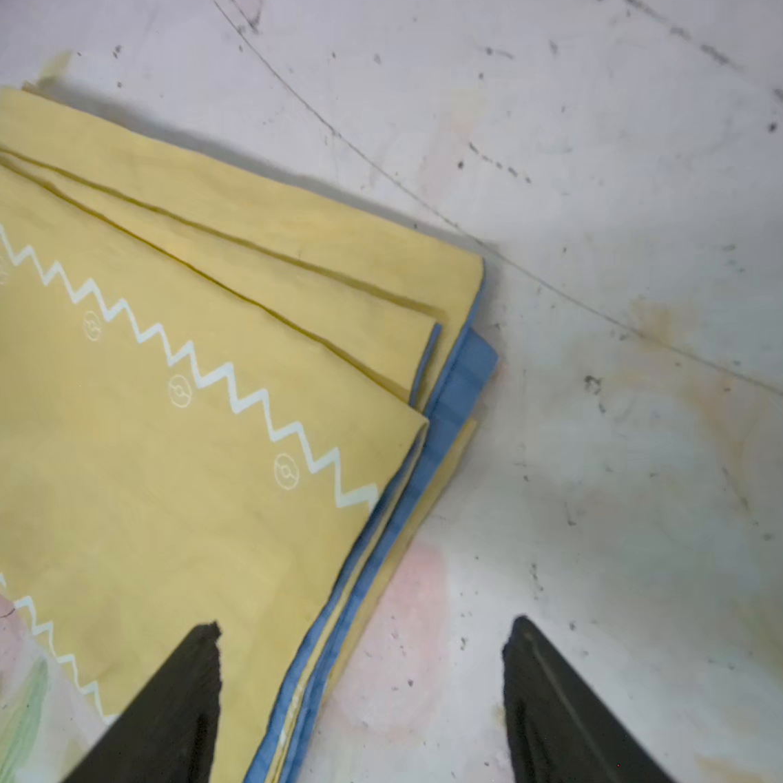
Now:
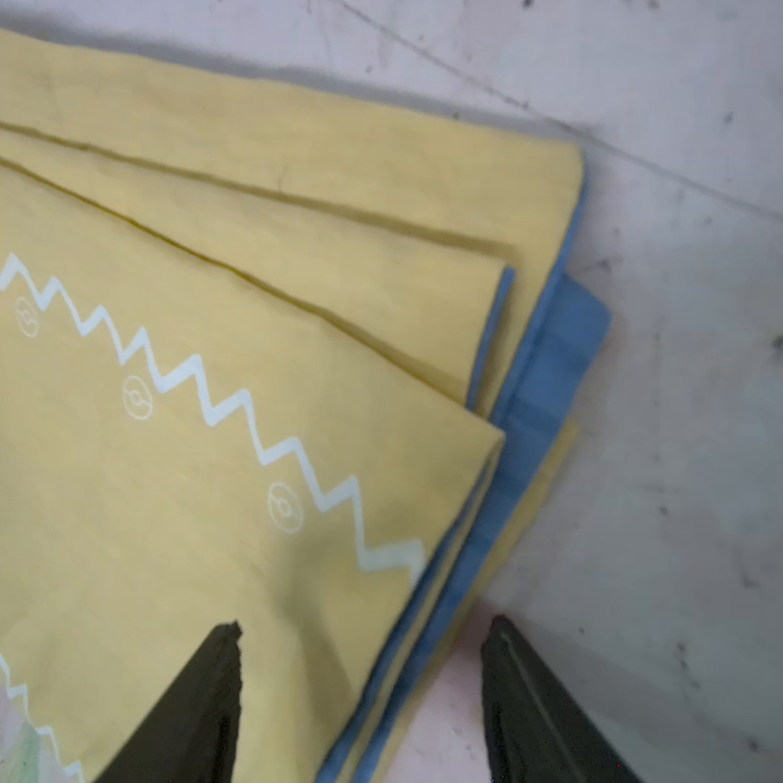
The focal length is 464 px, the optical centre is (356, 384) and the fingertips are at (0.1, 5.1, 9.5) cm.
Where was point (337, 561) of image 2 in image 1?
[321, 504]
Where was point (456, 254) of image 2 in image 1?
[408, 312]
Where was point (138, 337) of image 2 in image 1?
[186, 347]
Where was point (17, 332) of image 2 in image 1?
[82, 336]
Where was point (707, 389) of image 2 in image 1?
[551, 404]
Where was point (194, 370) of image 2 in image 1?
[226, 373]
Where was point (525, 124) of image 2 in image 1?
[455, 237]
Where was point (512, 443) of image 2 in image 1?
[434, 428]
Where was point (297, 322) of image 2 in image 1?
[305, 345]
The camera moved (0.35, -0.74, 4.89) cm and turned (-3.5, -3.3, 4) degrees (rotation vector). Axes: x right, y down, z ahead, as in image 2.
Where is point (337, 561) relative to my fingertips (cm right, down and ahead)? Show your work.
Same point in image 1: (321, 504)
Lens distortion: small
With the camera's turn undone = (321, 504) rotated by (3.5, 3.3, -4) degrees = (355, 475)
Shift in y = 475 - 561 = -86 px
Pixels from centre = 475 - 384 = 91 px
Depth = (focal length × move down - pixels from centre × move ahead) / shift = (464 × (-0.74) - 91 × 4.89) / (-86) = (-343.36 - 444.99) / (-86) = -788.35 / (-86) = 9.2 cm
Right of the camera ≈ -0.4 cm
Down from the camera ≈ 3.3 cm
From the fingertips = (right, down, depth) - fingertips = (-0.4, 3.3, 9.2) - (0.1, 5.1, 9.5) = (-0.5, -1.8, -0.3) cm
Would the fingertips close on that exact spot? maybe
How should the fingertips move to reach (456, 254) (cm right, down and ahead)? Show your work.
Same point in image 1: (408, 312)
Lens distortion: small
With the camera's turn undone = (408, 312) rotated by (3.5, 3.3, -4) degrees = (430, 277)
Shift in x = 430 - 456 = -26 px
Pixels from centre = 430 - 356 = 74 px
Depth = (focal length × move right - pixels from centre × move ahead) / shift = (464 × 0.35 - 74 × 4.89) / (-26) = (162.4 - 361.86) / (-26) = -199.46 / (-26) = 7.7 cm
Right of the camera ≈ 1.7 cm
Down from the camera ≈ -2.0 cm
From the fingertips = (right, down, depth) - fingertips = (1.7, -2.0, 7.7) - (0.1, 5.1, 9.5) = (1.6, -7.1, -1.8) cm
Would the fingertips close on that exact spot? no
